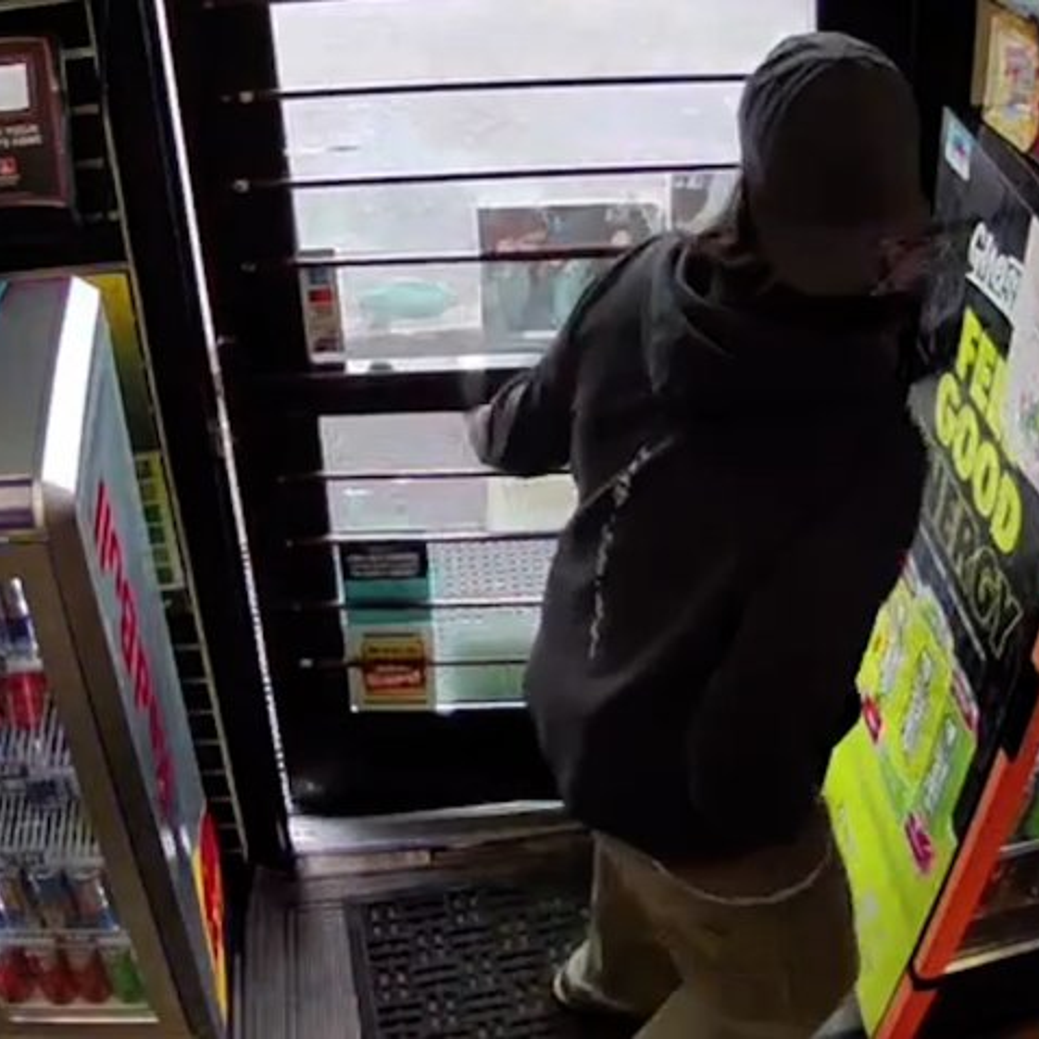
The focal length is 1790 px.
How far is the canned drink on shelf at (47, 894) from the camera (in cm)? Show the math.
Edges: (39, 866), (61, 929)
Physical size: about 10.1 cm
Size in the image = sqrt((61 - 39)^2 + (929 - 866)^2) = 67 px
Depth = focal length * physical size / size in the image = 1790 * 10.1 / 67 = 269.8 cm
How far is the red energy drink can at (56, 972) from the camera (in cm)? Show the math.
Edges: (46, 946), (63, 1005)
Physical size: about 9.8 cm
Size in the image = sqrt((63 - 46)^2 + (1005 - 946)^2) = 61 px
Depth = focal length * physical size / size in the image = 1790 * 9.8 / 61 = 287.6 cm
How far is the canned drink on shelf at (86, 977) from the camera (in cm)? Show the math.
Edges: (80, 942), (96, 1004)
Physical size: about 10.1 cm
Size in the image = sqrt((96 - 80)^2 + (1004 - 942)^2) = 64 px
Depth = focal length * physical size / size in the image = 1790 * 10.1 / 64 = 282.5 cm
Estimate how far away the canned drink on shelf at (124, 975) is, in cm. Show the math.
Edges: (115, 945), (132, 1004)
Physical size: about 9.7 cm
Size in the image = sqrt((132 - 115)^2 + (1004 - 945)^2) = 61 px
Depth = focal length * physical size / size in the image = 1790 * 9.7 / 61 = 284.6 cm
